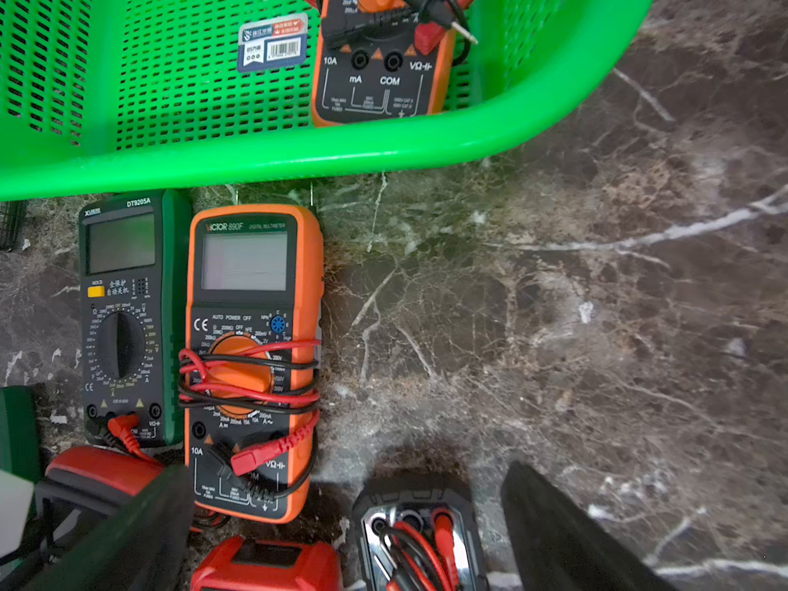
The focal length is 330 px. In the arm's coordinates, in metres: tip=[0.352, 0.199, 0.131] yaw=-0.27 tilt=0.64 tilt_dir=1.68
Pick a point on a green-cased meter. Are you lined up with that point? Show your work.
Green-cased meter: pixel (126, 316)
Going straight down, the gripper lands at: (397, 407)
Gap right in the picture ~ -0.187 m
Gap up in the picture ~ 0.053 m
Picture right, in the arm's axes = (cos(yaw), sin(yaw)) = (cos(-0.27), sin(-0.27)) = (0.964, -0.267)
Picture up, in the arm's axes = (-sin(yaw), cos(yaw)) = (0.267, 0.964)
Move = gap right * picture right + gap up * picture up = -0.187 * (0.964, -0.267) + 0.053 * (0.267, 0.964) = (-0.166, 0.101) m
Goal = tip + move = (0.352, 0.199) + (-0.166, 0.101) = (0.186, 0.300) m
Length of the move = sqrt((-0.166)**2 + 0.101**2) = 0.194 m
Lined up (within 0.02 m)? 0.194 >= 0.02, so no
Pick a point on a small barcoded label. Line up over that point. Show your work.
Small barcoded label: pixel (273, 48)
Going straight down, the gripper lands at: (397, 407)
Gap right in the picture ~ -0.083 m
Gap up in the picture ~ 0.233 m
Picture right, in the arm's axes = (cos(yaw), sin(yaw)) = (cos(-0.27), sin(-0.27)) = (0.964, -0.267)
Picture up, in the arm's axes = (-sin(yaw), cos(yaw)) = (0.267, 0.964)
Move = gap right * picture right + gap up * picture up = -0.083 * (0.964, -0.267) + 0.233 * (0.267, 0.964) = (-0.018, 0.247) m
Goal = tip + move = (0.352, 0.199) + (-0.018, 0.247) = (0.334, 0.446) m
Length of the move = sqrt((-0.018)**2 + 0.247**2) = 0.248 m
Lined up to begin with (within 0.02 m)? 0.248 >= 0.02, so no
